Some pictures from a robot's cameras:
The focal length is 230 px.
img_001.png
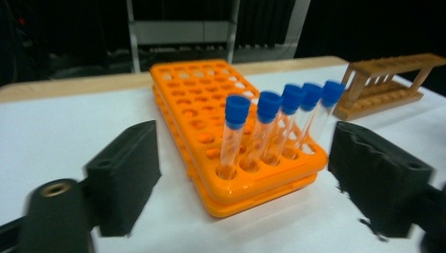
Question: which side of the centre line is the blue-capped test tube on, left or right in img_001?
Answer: right

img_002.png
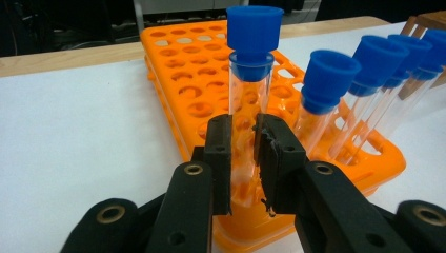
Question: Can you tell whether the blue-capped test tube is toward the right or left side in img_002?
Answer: right

